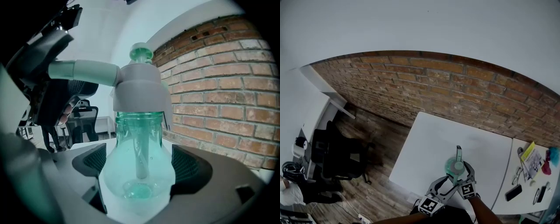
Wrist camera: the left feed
Query: Please tell me the depth of the point at (169,132) as seen from the camera. Answer in a sentence.
Result: The distance from the camera to the point at (169,132) is 40.3 cm.
Query: Work out how far the point at (193,78) is from the camera's viewpoint. Tell me briefly.
Result: The depth of the point at (193,78) is 25.2 cm.
Query: Using depth, how far is the point at (193,78) from the point at (161,70)? Answer in a sentence.
Result: The real-world distance between the point at (193,78) and the point at (161,70) is approximately 24.6 cm.
Query: For the point at (84,138) and the point at (186,108), whose distance to the camera is larger? Answer in a sentence.
Result: Measured from the camera, the farther of the point at (84,138) and the point at (186,108) is the point at (84,138).
Query: how much further back is the point at (100,137) compared to the point at (133,108)
Answer in a sentence.
Result: Relative to the point at (133,108), the point at (100,137) is further back by 188.9 cm.
Query: The point at (186,108) and the point at (100,137): distance? Answer in a sentence.
Result: Going straight from the point at (186,108) to the point at (100,137) covers 236.6 cm.
